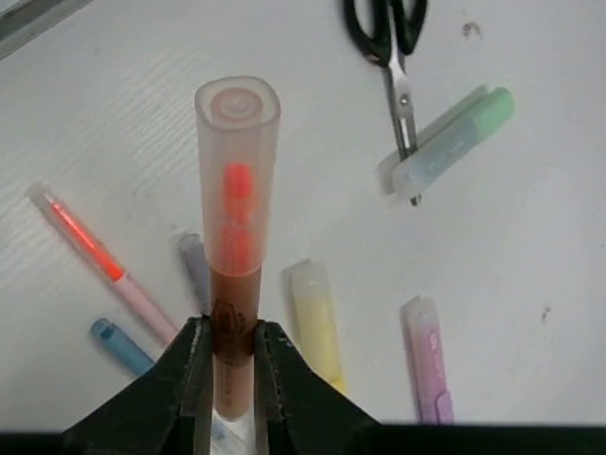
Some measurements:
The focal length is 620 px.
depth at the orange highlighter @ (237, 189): 5.1 inches.
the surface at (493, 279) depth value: 19.5 inches.
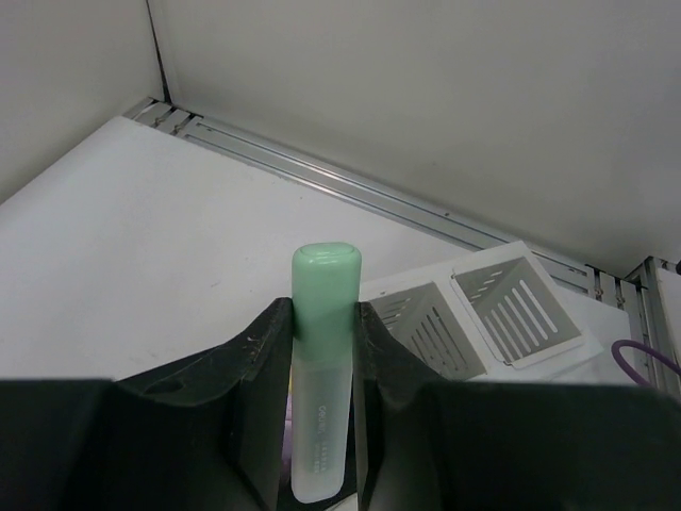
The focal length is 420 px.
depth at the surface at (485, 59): 18.3 inches.
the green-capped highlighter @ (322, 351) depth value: 5.7 inches.
